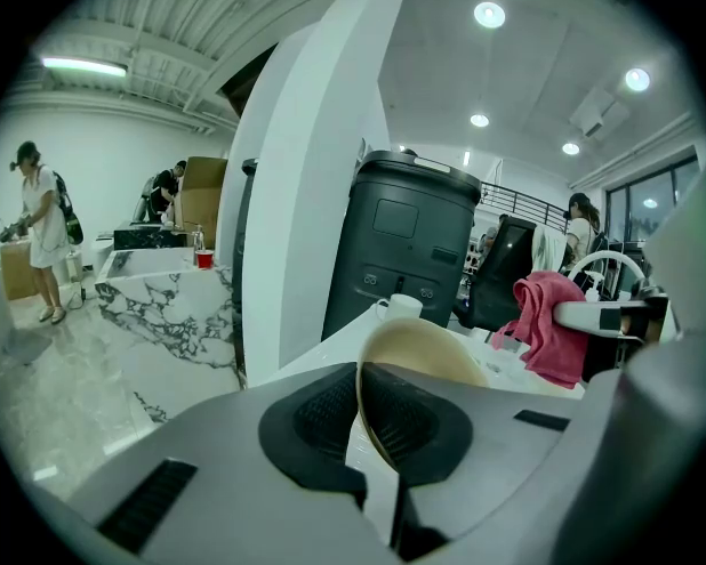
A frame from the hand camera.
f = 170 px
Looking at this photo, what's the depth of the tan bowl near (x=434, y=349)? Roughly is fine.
13 centimeters
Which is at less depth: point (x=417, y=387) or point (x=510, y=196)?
Point (x=417, y=387)
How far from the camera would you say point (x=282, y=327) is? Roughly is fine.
51 centimeters
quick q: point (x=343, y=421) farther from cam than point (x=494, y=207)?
No
